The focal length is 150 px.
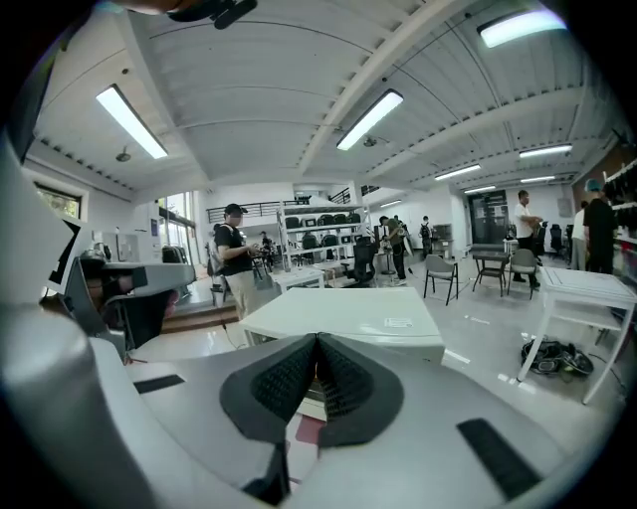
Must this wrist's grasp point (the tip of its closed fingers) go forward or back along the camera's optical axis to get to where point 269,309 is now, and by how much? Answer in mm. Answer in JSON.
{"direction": "forward", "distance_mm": 280}

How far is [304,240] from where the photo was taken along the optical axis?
2.83 m

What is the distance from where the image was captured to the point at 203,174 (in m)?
2.07

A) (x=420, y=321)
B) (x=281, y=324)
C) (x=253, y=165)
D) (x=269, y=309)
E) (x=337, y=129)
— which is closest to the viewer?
(x=420, y=321)

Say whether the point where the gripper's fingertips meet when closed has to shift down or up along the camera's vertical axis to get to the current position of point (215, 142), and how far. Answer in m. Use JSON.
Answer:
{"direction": "up", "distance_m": 1.798}

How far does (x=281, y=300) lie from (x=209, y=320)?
2.67m

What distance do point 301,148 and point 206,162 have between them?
173.3 centimetres

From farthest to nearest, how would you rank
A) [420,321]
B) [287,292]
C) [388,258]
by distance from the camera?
1. [388,258]
2. [287,292]
3. [420,321]

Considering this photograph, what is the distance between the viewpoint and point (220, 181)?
2460 mm

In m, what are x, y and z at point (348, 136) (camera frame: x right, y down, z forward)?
(0.408, -1.638, 1.665)

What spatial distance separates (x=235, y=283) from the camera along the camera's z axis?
1.56 m

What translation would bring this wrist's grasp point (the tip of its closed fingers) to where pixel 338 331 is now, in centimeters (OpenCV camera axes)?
(4.5, 8.4, 15.4)

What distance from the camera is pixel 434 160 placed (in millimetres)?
2816

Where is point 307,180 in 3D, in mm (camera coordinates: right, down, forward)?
(-263, -1790, 3199)

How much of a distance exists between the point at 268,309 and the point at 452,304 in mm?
2731

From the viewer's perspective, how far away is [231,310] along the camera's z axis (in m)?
2.46

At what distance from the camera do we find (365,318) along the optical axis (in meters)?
0.29

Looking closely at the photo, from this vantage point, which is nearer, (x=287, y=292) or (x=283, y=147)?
(x=287, y=292)

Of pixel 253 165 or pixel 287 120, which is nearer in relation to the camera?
pixel 287 120

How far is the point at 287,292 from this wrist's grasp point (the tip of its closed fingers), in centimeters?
42.4

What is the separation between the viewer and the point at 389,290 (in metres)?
0.41

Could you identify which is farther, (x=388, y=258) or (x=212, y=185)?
(x=388, y=258)

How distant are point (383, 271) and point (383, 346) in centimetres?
429.1

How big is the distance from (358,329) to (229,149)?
9.733 feet

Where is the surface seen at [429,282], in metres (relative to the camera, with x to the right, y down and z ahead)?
(2.429, 0.541, 2.816)

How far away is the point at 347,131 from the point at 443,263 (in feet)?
7.56

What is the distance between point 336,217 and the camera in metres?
3.05
